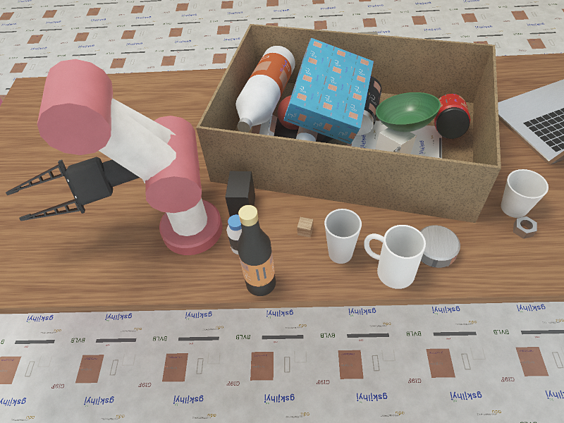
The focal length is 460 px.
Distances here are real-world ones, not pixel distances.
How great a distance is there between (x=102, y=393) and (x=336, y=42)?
1.463 meters

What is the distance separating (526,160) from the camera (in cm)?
108.6

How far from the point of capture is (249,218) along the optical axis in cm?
73.7

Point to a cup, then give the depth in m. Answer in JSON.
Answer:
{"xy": [342, 228], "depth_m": 0.931}

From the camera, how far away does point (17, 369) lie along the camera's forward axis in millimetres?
1786

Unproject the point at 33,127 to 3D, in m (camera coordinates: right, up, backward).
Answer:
(-0.673, 0.228, -1.256)

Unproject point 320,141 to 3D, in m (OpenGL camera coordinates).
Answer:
(0.091, 0.167, -1.102)

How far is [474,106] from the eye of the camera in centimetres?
119.4

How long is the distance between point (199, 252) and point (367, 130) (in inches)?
19.42

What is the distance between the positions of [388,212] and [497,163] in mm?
246

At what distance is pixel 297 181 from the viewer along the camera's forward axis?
40.22 inches

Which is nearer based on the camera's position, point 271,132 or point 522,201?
point 522,201

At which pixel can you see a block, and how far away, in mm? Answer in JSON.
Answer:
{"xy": [304, 227], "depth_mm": 969}

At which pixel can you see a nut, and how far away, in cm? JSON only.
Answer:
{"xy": [526, 223], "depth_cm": 96.7}

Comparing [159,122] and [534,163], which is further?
[534,163]

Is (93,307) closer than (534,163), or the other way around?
(93,307)

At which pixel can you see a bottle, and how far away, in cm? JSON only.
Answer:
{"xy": [264, 87], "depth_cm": 106.7}

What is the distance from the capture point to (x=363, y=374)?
5.588 ft

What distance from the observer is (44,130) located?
67.5 centimetres

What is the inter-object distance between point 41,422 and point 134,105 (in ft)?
3.946

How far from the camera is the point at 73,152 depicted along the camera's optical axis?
71.6cm
